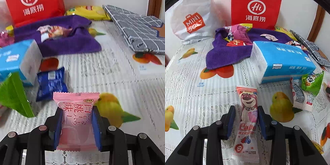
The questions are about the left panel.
**Question:** Which of the surface at (x=57, y=82) or the pink peach-flavour snack pouch at pixel (x=77, y=119) is the shorter distance from the camera?
**Answer:** The pink peach-flavour snack pouch at pixel (x=77, y=119).

**Question:** Which is the far one, the surface at (x=128, y=17) or the surface at (x=41, y=43)?
**Answer:** The surface at (x=128, y=17).

**Question:** Under 110mm from the camera, the surface at (x=73, y=56)? True or false?
**Answer:** False.

**Question:** what is distance of the surface at (x=157, y=55) to the camera
**Answer:** About 208mm.

**Question:** need distance the surface at (x=73, y=56) to the pink peach-flavour snack pouch at pixel (x=77, y=119)
**Answer:** About 150mm.

